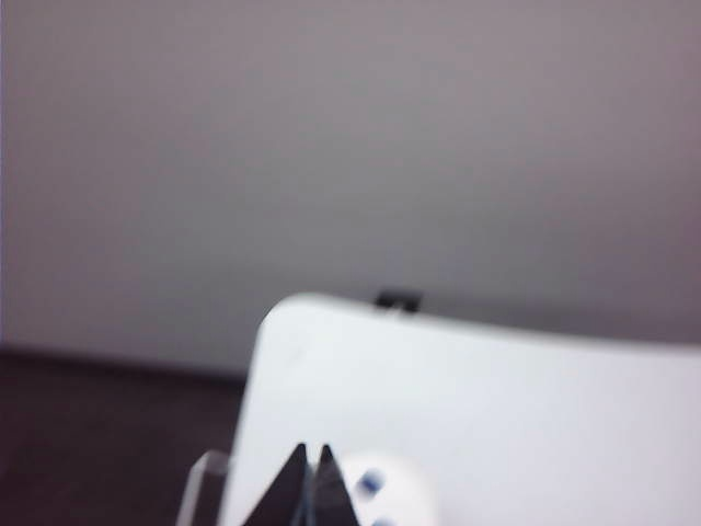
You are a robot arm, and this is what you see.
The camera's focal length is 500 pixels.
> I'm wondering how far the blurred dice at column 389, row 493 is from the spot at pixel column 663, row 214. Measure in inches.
About 28.5 inches, straight-line.
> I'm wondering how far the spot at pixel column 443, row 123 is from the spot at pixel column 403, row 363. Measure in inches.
About 15.8 inches, straight-line.
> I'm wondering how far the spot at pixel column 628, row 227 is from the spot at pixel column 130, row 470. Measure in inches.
About 42.2 inches, straight-line.
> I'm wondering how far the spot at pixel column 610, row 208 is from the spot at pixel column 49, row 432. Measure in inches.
About 47.5 inches, straight-line.
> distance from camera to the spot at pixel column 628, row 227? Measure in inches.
Estimated at 33.4 inches.
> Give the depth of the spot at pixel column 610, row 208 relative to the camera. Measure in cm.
Depth: 82.7 centimetres.
